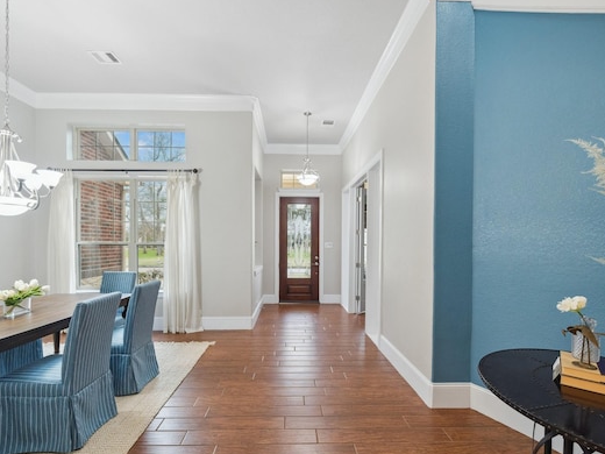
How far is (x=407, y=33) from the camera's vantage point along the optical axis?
10.9 ft

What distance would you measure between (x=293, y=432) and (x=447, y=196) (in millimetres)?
1994

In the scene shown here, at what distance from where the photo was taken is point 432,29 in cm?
281

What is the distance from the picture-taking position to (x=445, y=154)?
2720mm

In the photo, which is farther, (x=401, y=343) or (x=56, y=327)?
(x=401, y=343)

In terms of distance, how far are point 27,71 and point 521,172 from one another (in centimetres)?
530

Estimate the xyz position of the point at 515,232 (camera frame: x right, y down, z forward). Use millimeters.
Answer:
(1521, 43, 2607)

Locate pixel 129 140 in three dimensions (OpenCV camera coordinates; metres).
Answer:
(-2.49, -1.24, 5.25)

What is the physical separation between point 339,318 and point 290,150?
3.47 metres

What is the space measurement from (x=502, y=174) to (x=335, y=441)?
7.14 feet

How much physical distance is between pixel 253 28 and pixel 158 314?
382 centimetres

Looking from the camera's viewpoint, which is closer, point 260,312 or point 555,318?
point 555,318

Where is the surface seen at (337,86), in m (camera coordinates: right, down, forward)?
(0.45, -1.76, 4.69)

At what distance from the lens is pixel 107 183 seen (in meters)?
5.22

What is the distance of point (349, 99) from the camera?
16.7ft

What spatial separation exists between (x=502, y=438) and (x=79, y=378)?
2707 mm

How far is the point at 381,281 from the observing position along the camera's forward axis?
13.2 feet

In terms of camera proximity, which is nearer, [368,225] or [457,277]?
[457,277]

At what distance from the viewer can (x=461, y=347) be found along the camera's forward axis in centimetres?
271

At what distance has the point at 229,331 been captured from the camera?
4.99m

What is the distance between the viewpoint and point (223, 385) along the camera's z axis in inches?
123

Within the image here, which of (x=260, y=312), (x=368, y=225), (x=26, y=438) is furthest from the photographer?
(x=260, y=312)

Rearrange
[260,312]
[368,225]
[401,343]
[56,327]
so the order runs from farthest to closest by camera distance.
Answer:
[260,312] → [368,225] → [401,343] → [56,327]
